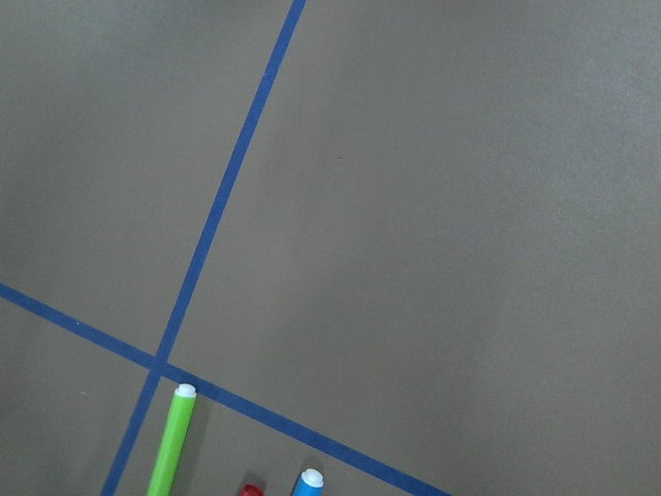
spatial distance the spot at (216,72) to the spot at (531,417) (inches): 13.0
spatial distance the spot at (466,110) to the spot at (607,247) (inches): 5.0
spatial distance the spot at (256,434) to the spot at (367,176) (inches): 7.6
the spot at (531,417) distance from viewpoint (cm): 29.3
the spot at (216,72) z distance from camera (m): 0.369
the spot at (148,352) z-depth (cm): 34.9
